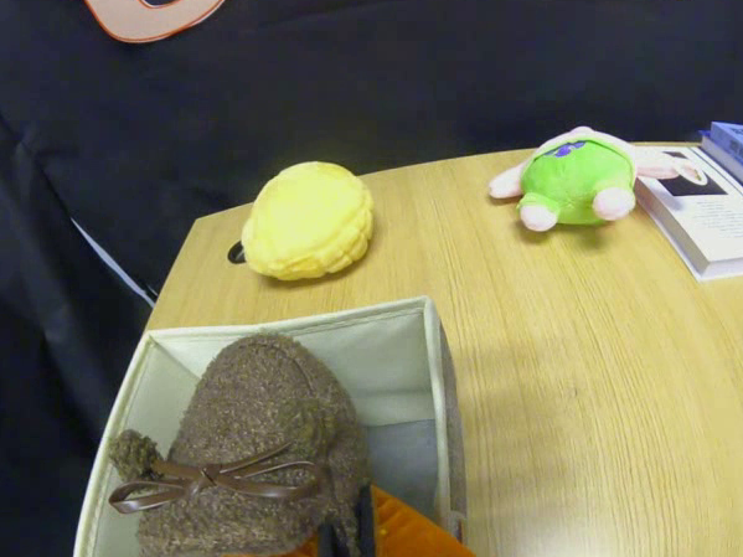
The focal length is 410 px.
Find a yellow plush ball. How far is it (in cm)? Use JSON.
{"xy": [306, 230], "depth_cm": 41.2}
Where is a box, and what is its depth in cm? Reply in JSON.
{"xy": [378, 344], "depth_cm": 22.0}
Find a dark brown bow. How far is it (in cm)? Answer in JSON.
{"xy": [235, 474], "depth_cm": 12.3}
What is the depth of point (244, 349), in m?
0.179
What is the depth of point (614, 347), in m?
0.320
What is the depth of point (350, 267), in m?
0.488
